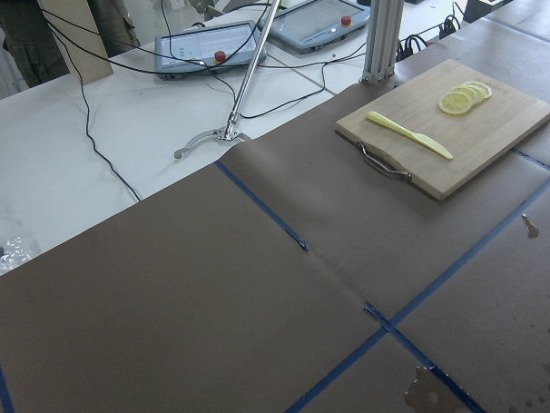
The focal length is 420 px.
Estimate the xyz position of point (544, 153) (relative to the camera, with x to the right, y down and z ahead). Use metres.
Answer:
(0.452, -0.088, 0.704)

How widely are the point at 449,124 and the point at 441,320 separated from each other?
0.376 meters

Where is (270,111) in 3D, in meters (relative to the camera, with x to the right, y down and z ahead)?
(-0.010, -0.226, 0.999)

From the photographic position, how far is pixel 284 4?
51.96 inches

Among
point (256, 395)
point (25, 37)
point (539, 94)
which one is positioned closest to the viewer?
point (256, 395)

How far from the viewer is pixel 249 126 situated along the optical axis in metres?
0.965

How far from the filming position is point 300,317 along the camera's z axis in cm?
53.2

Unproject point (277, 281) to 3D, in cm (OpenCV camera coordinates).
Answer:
(0.3, 10.2, 56.8)

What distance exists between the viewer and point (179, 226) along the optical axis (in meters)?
0.643

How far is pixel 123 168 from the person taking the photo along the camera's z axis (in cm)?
89.6

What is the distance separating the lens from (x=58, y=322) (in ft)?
1.793

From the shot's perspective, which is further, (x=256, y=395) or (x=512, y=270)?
(x=512, y=270)

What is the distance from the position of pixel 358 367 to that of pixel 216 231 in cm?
27.7

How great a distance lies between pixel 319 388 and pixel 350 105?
1.751 feet

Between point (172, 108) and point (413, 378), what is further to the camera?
point (172, 108)

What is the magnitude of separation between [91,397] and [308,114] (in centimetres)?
58.2

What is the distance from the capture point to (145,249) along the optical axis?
0.618 metres

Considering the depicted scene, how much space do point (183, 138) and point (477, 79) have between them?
0.625 meters

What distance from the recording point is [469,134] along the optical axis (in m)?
0.722

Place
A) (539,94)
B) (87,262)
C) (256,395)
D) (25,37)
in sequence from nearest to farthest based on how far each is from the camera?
(256,395), (87,262), (539,94), (25,37)

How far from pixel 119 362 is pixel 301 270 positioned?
0.255m

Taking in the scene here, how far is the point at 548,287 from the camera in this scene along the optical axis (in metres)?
0.540

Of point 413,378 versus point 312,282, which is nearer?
point 413,378
